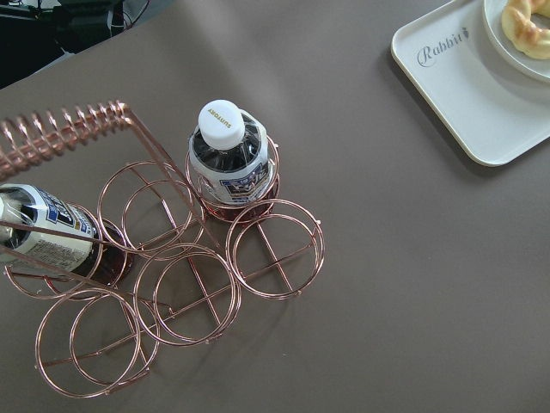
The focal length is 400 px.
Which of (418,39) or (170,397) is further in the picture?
(418,39)

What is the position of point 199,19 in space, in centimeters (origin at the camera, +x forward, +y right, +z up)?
(54.4, -10.3, 25.8)

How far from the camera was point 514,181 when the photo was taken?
482 mm

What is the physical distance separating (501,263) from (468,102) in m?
0.204

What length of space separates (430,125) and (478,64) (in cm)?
11.2

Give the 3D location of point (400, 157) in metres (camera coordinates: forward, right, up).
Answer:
(0.491, 0.153, 0.064)

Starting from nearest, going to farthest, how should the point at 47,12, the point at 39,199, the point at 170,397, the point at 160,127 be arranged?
the point at 39,199 < the point at 170,397 < the point at 160,127 < the point at 47,12

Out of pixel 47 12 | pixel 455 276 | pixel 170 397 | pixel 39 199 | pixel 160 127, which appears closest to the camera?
pixel 39 199

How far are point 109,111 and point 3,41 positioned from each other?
0.519 metres

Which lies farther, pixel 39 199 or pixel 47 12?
pixel 47 12

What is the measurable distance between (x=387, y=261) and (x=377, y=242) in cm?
2.4

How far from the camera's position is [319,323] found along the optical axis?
44.2cm

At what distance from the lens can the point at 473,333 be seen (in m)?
0.438

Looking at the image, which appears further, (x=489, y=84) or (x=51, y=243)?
(x=489, y=84)

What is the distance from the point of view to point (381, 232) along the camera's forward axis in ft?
1.533

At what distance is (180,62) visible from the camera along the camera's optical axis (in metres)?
0.527

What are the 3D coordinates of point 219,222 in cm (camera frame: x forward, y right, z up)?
(47.2, -6.6, -1.6)

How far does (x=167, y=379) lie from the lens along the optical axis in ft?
1.407

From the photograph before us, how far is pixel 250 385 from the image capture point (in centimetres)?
42.6

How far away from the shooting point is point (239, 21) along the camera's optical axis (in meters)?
0.543

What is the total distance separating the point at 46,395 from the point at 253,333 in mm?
230

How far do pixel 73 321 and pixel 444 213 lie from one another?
443 mm

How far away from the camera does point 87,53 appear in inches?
20.90
